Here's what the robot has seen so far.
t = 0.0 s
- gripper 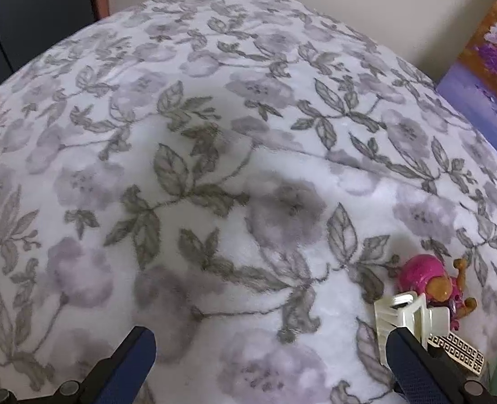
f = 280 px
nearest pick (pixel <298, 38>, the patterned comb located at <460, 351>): The patterned comb located at <460, 351>
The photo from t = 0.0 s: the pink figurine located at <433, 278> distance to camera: 15.6 cm
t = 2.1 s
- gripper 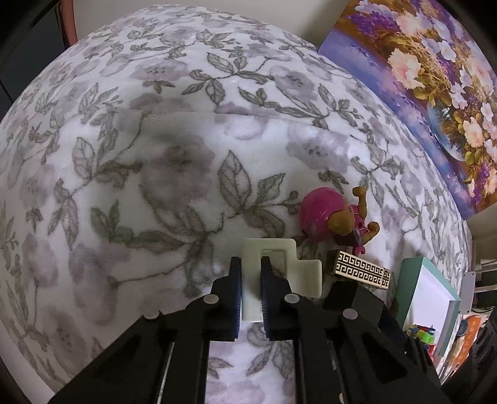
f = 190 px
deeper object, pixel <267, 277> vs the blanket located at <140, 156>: The blanket located at <140, 156>
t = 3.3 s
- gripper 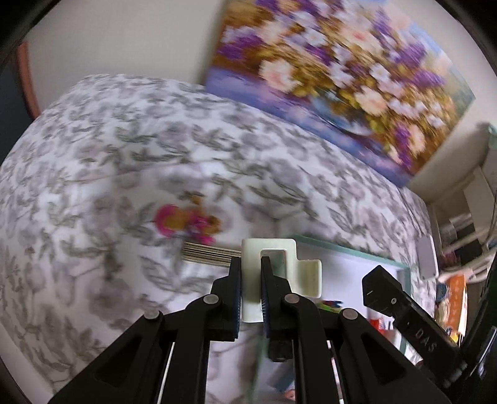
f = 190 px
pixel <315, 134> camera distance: 39.7 cm
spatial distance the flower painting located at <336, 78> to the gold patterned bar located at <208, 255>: 39.6 cm
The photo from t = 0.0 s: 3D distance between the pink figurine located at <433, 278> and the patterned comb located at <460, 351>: 7.5 cm
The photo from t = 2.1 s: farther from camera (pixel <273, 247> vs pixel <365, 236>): Pixel <365, 236>
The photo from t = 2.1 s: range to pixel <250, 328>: 12.3 cm
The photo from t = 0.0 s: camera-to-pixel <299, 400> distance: 14.4 cm
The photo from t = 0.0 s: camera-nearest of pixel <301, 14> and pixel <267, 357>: Pixel <267, 357>
